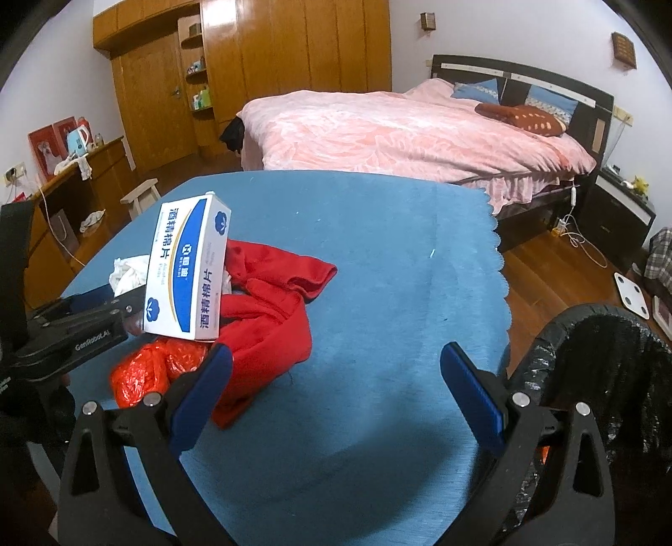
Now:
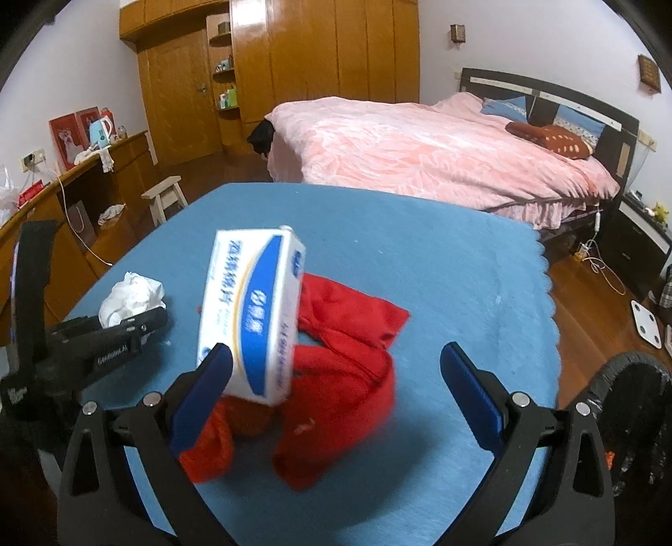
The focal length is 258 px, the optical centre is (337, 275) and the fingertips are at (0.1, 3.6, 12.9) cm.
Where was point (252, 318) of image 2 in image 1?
[182, 267]
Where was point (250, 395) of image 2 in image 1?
[179, 333]
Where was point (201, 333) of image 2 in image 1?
[147, 287]
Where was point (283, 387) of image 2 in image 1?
[207, 326]
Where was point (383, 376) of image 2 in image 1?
[292, 313]
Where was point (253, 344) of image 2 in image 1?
[182, 289]
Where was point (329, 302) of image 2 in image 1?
[262, 262]
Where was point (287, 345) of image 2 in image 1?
[210, 289]
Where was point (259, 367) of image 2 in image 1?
[186, 308]
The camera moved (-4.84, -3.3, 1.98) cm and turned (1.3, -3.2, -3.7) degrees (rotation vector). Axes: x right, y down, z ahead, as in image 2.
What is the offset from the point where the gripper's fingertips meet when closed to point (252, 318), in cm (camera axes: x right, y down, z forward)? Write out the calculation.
Match in image 1: (182, 267)
Lens distortion: too large to triangulate
Depth by eye ≈ 13.9 cm
Right of the camera ≈ -4.8 cm
Down from the camera ≈ 2.4 cm
Offset = (right, down, depth) − fingertips = (-4.8, 2.4, 13.9) − (0.1, 3.6, 12.9) = (-4.9, -1.2, 1.0) cm
Between the fingers? maybe
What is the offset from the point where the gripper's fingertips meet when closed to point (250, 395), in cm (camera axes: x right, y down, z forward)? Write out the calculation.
Match in image 1: (179, 333)
Lens distortion: too large to triangulate
Depth by eye ≈ 12.9 cm
Right of the camera ≈ -4.9 cm
Down from the camera ≈ 6.8 cm
Offset = (right, down, depth) − fingertips = (-4.9, 6.8, 12.9) − (0.1, 3.6, 12.9) = (-5.0, 3.2, 0.0) cm
Between the fingers? no
